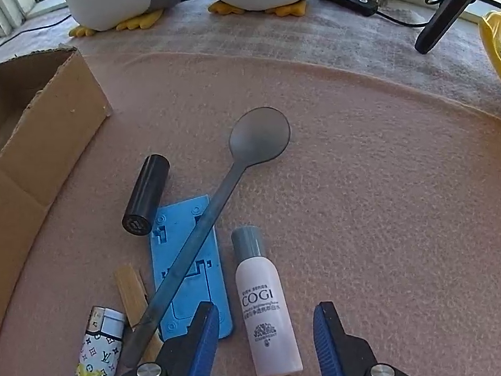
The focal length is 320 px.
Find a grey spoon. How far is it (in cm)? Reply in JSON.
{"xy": [222, 196], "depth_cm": 16.9}
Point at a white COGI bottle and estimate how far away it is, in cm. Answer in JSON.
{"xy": [266, 309], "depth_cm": 13.3}
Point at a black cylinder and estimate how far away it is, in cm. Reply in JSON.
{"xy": [146, 194], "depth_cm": 16.2}
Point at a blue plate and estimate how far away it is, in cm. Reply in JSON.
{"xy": [189, 266], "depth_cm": 15.5}
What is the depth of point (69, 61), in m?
0.166
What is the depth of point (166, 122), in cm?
21.6
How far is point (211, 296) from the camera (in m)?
0.153
